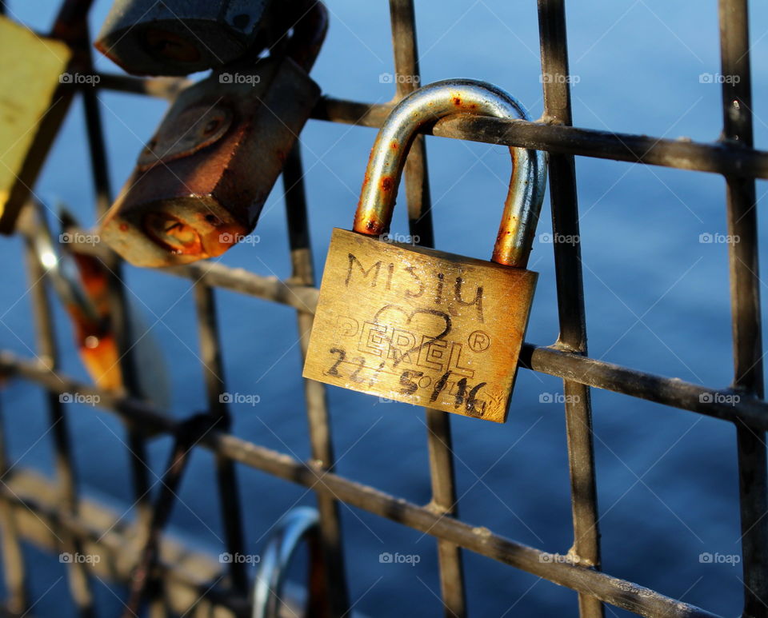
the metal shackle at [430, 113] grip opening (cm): 3
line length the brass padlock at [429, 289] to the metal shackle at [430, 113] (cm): 4
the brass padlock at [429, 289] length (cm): 7
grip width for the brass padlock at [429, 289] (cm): 4
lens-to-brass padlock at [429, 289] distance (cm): 31
